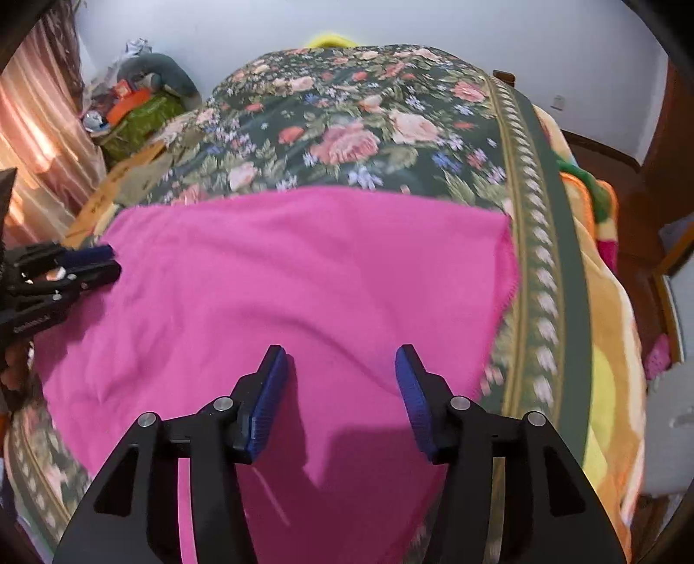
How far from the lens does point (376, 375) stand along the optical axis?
11.6 cm

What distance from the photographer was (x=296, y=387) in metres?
0.117

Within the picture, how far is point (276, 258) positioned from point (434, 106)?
0.268m

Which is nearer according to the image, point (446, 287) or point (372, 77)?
point (446, 287)

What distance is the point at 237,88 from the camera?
481mm

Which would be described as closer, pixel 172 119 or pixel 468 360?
pixel 468 360

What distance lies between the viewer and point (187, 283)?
154 millimetres

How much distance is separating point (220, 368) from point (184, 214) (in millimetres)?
148

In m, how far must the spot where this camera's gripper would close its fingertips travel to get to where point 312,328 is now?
0.022

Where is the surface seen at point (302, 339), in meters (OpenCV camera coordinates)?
(-0.018, 0.025, 0.128)

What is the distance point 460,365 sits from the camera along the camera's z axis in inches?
4.24

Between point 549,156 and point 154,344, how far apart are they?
1.218 ft

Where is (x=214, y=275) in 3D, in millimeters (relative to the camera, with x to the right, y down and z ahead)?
(-78, -8, 155)

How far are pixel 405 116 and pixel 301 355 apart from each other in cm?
25.2

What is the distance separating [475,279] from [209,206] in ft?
0.685

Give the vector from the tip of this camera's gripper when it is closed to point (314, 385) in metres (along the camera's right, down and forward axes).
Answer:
(-0.013, 0.008, -0.013)

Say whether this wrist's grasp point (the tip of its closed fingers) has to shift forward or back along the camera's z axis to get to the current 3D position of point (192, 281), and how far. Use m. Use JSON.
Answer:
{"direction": "forward", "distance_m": 0.025}

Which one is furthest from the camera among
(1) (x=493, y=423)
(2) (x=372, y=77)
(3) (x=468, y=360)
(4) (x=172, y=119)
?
(4) (x=172, y=119)

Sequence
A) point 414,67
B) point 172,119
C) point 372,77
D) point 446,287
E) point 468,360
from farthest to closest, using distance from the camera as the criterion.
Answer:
point 172,119, point 372,77, point 414,67, point 446,287, point 468,360

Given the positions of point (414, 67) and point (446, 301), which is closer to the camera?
point (446, 301)

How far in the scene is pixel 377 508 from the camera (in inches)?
3.35

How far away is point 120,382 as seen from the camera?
0.388ft

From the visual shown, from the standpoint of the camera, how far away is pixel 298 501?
3.47 inches

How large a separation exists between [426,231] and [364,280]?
0.048m

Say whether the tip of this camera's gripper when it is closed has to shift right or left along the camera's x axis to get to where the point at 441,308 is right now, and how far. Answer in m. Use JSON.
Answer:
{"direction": "right", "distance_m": 0.049}

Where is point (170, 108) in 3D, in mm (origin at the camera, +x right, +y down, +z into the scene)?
(-1031, -1093, 1115)

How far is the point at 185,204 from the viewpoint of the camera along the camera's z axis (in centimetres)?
22.9
